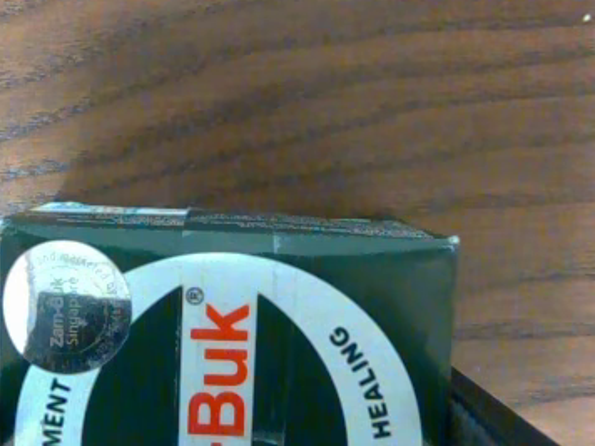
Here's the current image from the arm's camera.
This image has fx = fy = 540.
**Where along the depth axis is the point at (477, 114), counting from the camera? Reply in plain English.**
Depth: 99mm.

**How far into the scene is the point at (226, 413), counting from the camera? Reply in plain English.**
Maybe 72mm.

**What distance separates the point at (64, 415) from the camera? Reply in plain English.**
Roughly 70mm from the viewpoint.

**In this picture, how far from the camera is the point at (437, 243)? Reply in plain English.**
It's roughly 76mm from the lens.

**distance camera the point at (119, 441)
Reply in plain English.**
71mm from the camera.

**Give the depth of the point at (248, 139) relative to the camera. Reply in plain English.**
The point at (248, 139) sits about 94mm away.

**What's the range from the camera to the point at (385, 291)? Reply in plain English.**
Somewhere near 74mm.

